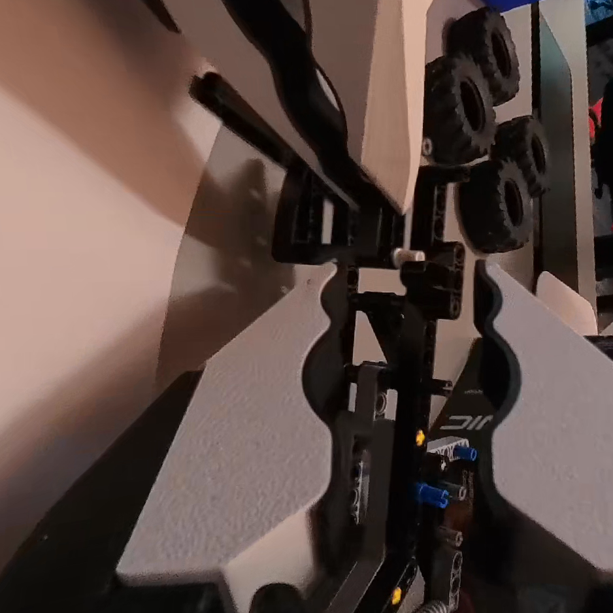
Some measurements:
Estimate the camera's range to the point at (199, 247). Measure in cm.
The depth is 16.9 centimeters.
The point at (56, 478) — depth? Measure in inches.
5.3 inches, roughly.
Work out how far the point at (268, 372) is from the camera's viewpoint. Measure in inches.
Maybe 3.8 inches.
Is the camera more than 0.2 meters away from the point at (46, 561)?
no
